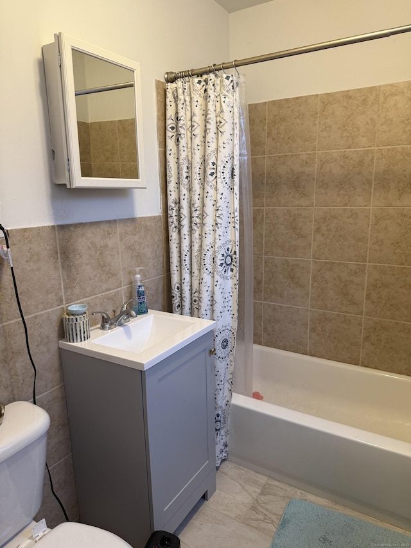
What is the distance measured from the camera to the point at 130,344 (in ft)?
5.42

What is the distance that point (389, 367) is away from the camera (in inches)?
90.4

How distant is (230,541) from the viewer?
5.31 feet

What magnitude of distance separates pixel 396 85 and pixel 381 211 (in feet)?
2.22

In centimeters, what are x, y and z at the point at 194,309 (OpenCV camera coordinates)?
(-6, 19, 199)

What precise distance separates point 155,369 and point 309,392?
153 cm

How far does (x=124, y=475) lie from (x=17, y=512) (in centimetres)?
40

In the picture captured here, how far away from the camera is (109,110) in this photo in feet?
5.06

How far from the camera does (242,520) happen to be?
1.72 metres

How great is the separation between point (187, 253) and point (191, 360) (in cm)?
62

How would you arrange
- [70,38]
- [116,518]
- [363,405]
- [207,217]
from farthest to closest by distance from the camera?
[363,405] > [207,217] > [116,518] > [70,38]

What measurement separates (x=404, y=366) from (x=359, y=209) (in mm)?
986

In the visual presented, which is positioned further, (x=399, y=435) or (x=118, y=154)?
(x=399, y=435)

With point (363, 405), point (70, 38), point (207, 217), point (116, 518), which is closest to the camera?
point (70, 38)

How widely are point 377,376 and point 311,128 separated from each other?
158 cm

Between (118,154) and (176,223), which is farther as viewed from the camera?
(176,223)

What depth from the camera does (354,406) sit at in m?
2.35

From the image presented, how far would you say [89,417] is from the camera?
4.90ft

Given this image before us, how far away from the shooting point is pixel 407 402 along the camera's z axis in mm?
2215

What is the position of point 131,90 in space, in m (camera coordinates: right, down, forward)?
(-0.32, -0.79, 1.61)

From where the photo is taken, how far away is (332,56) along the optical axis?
85.0 inches

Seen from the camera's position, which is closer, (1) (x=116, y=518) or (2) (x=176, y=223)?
(1) (x=116, y=518)

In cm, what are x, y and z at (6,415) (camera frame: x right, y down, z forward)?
(-65, 46, 121)
